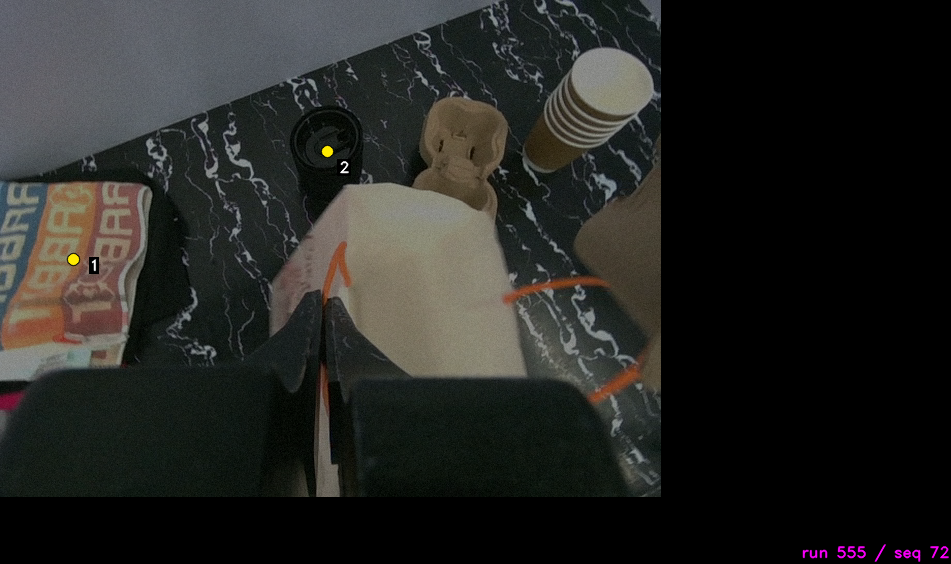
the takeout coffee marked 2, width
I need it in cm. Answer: Approximately 8.6 cm.
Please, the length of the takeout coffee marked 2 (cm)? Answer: Approximately 12.7 cm.
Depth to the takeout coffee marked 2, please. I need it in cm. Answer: Approximately 50.0 cm.
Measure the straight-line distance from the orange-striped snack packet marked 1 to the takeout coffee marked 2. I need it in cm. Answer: Approximately 34.1 cm.
